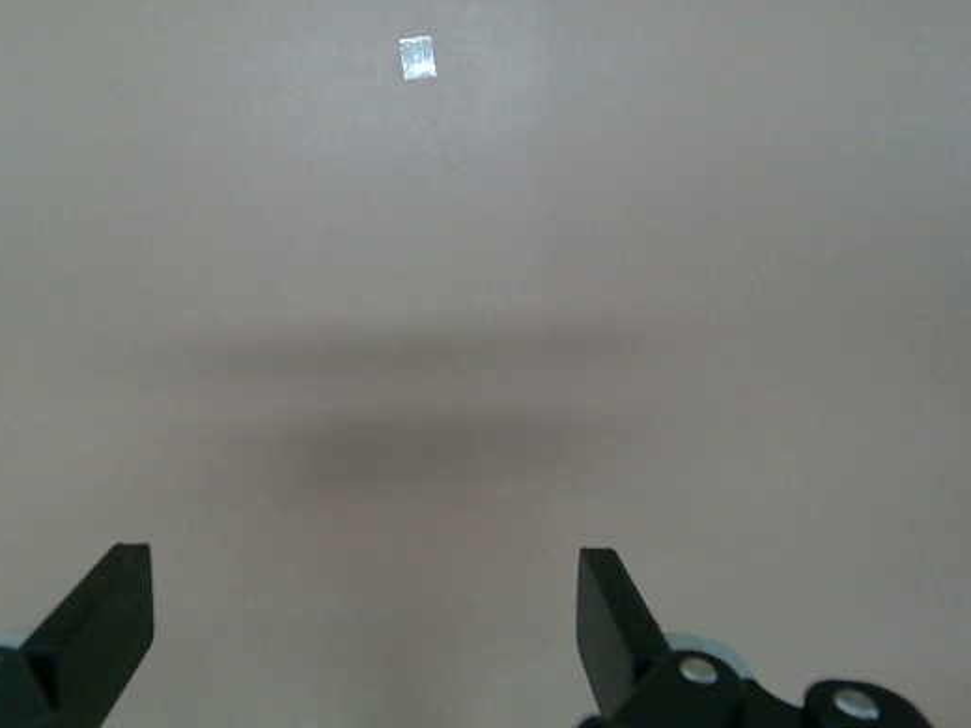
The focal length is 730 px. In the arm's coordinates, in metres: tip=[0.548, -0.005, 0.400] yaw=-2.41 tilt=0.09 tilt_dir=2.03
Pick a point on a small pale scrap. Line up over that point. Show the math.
Small pale scrap: at (417, 55)
Where the gripper would land: (411, 280)
Gap right in the image ≈ 0.009 m
Gap up in the image ≈ 0.167 m
Image right, in the arm's axes = (cos(yaw), sin(yaw)) = (cos(-2.41), sin(-2.41)) = (-0.744, -0.668)
Image up, in the arm's axes = (-sin(yaw), cos(yaw)) = (0.668, -0.744)
Move = gap right × image right + gap up × image up = 0.009 × (-0.744, -0.668) + 0.167 × (0.668, -0.744) = (0.105, -0.130) m
Target = tip + move = (0.548, -0.005) + (0.105, -0.130) = (0.653, -0.135) m
Distance to move = √(0.105² + (-0.130)²) = 0.167 m
Already lined up (within 0.02 m)? 0.167 ≥ 0.02, so no
